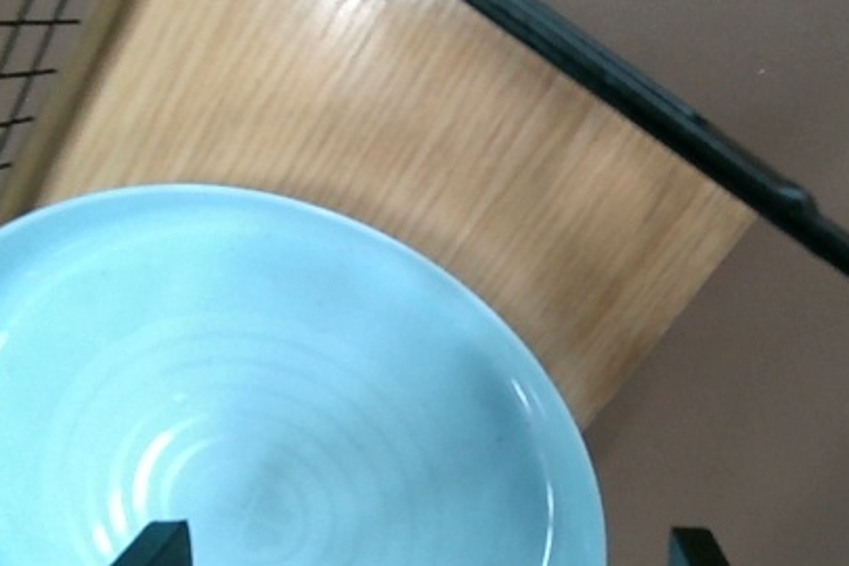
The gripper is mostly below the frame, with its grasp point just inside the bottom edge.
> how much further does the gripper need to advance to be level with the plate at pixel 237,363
About 38 millimetres, forward only.
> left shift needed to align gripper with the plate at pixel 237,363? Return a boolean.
True
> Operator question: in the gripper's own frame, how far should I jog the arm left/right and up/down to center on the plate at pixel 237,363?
Shift 51 millimetres left and 29 millimetres up.
